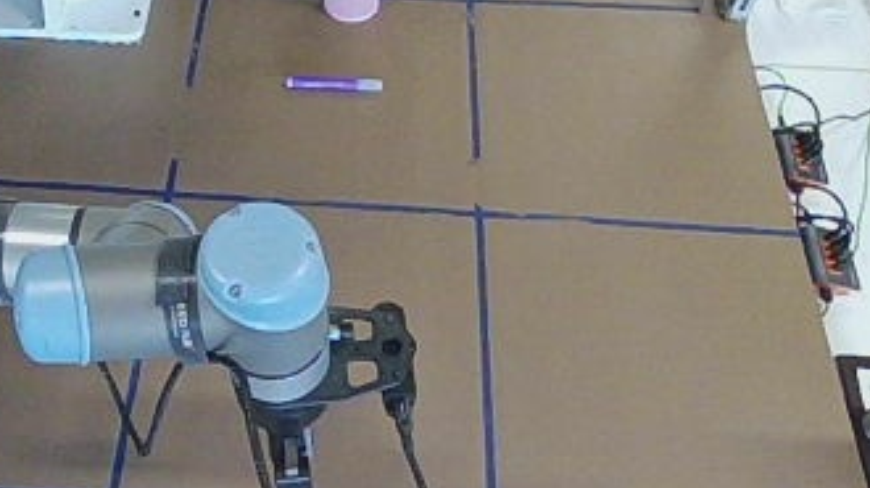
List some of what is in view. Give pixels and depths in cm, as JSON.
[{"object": "purple highlighter pen", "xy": [296, 80], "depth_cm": 136.0}]
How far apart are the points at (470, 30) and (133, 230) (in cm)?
89.9
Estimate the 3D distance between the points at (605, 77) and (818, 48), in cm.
44.2
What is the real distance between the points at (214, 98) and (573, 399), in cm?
62.1
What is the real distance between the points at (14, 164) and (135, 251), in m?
0.737
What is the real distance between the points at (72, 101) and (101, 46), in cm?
11.0
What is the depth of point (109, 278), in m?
0.594
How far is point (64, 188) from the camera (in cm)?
125.7
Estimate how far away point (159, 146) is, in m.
1.302
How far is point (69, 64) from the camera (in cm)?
139.0
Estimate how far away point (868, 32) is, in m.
1.576
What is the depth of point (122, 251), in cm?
60.6
